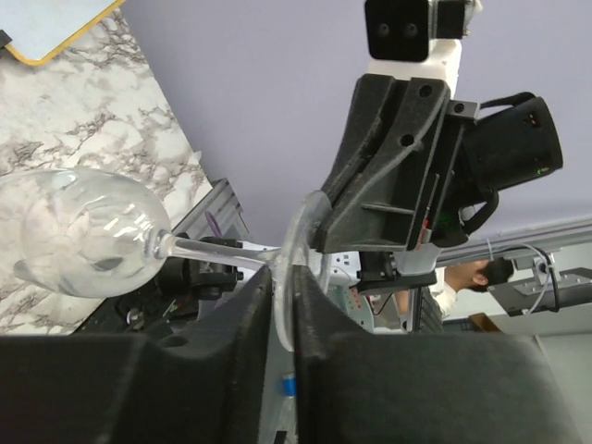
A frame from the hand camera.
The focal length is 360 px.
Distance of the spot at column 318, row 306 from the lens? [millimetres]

97 millimetres

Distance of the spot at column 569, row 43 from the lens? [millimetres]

556 millimetres

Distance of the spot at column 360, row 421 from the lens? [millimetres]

30 millimetres

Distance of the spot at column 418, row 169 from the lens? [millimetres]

215 millimetres

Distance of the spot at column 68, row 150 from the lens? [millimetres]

485 millimetres

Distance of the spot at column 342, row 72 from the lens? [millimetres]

657 millimetres

